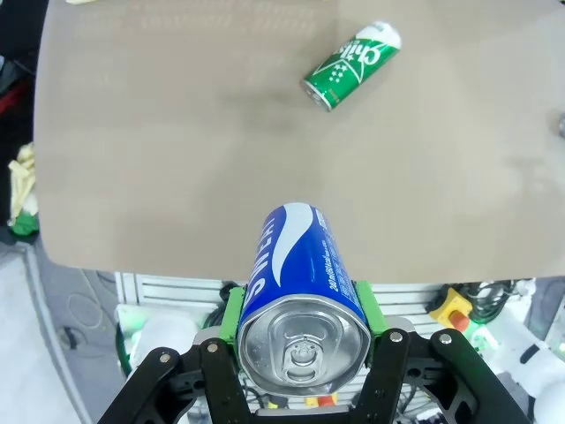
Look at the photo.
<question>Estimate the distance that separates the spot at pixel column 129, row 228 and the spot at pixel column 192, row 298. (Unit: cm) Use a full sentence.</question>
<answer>As the crow flies, the spot at pixel column 129, row 228 to the spot at pixel column 192, row 298 is 24.1 centimetres.</answer>
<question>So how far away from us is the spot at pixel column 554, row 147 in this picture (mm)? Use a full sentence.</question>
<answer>In camera coordinates, the spot at pixel column 554, row 147 has a depth of 445 millimetres.</answer>
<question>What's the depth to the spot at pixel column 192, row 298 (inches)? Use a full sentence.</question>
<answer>In camera coordinates, the spot at pixel column 192, row 298 has a depth of 24.0 inches.</answer>
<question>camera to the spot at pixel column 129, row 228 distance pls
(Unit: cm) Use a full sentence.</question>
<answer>Measured from the camera, the spot at pixel column 129, row 228 is 42.1 centimetres away.</answer>
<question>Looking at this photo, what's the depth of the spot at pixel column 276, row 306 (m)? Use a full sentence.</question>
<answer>In camera coordinates, the spot at pixel column 276, row 306 has a depth of 0.107 metres.</answer>
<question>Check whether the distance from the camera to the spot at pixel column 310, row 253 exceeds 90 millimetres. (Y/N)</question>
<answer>Y</answer>
